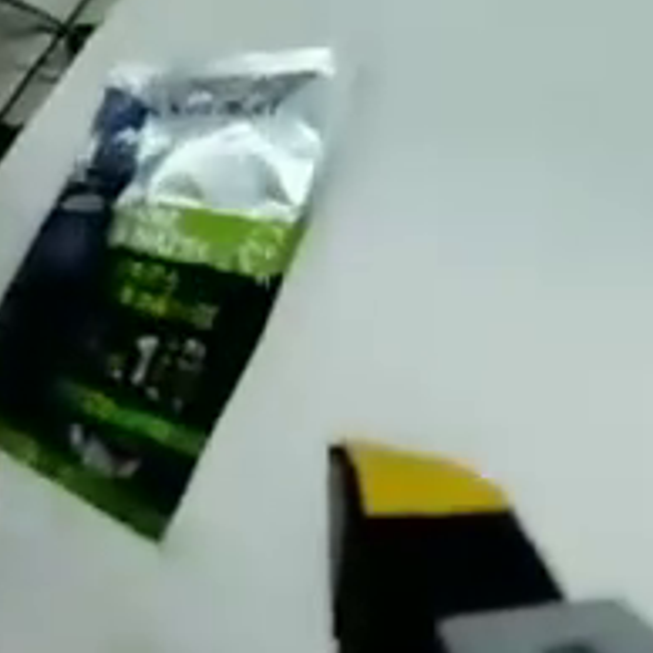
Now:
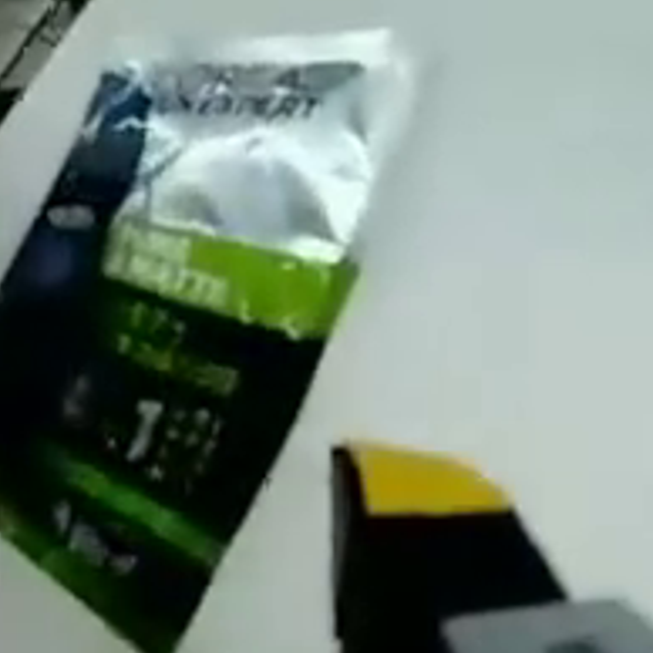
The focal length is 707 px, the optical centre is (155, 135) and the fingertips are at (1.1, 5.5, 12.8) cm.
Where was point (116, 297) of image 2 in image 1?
[120, 261]
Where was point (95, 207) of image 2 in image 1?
[103, 193]
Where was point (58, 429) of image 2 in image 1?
[72, 368]
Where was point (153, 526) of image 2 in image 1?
[152, 435]
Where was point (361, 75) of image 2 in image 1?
[317, 80]
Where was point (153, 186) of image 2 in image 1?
[149, 174]
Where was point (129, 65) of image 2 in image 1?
[129, 81]
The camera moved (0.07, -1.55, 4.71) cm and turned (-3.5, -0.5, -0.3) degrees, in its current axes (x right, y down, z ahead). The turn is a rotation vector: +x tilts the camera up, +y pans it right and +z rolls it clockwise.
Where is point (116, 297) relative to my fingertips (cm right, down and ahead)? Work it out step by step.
Match in image 1: (120, 261)
Lens distortion: small
Without the rotation = (120, 261) rotated by (3.5, 0.5, 0.3) degrees = (126, 217)
Disparity in y = 217 − 297 = -80 px
Pixels from centre = 217 − 135 = 82 px
Depth = (focal length × move down − pixels from centre × move ahead) ÷ disparity = (707 × (-1.55) − 82 × 4.71) ÷ (-80) = (-1095.85 − 386.22) ÷ (-80) = -1482.07 ÷ (-80) = 18.5 cm
Right of the camera ≈ -1.1 cm
Down from the camera ≈ 4.4 cm
From the fingertips = (right, down, depth) − fingertips = (-1.1, 4.4, 18.5) − (1.1, 5.5, 12.8) = (-2.2, -1.1, 5.7) cm
Between the fingers? no
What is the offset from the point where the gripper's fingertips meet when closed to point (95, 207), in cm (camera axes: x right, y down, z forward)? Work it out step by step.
Match in image 1: (103, 193)
Lens distortion: small
Without the rotation = (103, 193) rotated by (3.5, 0.5, 0.3) degrees = (109, 149)
Disparity in y = 149 − 207 = -58 px
Pixels from centre = 149 − 135 = 14 px
Depth = (focal length × move down − pixels from centre × move ahead) ÷ disparity = (707 × (-1.55) − 14 × 4.71) ÷ (-58) = (-1095.85 − 65.94) ÷ (-58) = -1161.79 ÷ (-58) = 20.0 cm
Right of the camera = (x − centre x) × depth ÷ focal length = (95 − 155) × 20.0 ÷ 707 = -1.7 cm
Down from the camera = (y − centre y) × depth ÷ focal length = (207 − 135) × 20.0 ÷ 707 = 2.0 cm
From the fingertips = (right, down, depth) − fingertips = (-1.7, 2.0, 20.0) − (1.1, 5.5, 12.8) = (-2.8, -3.5, 7.2) cm
Between the fingers? no
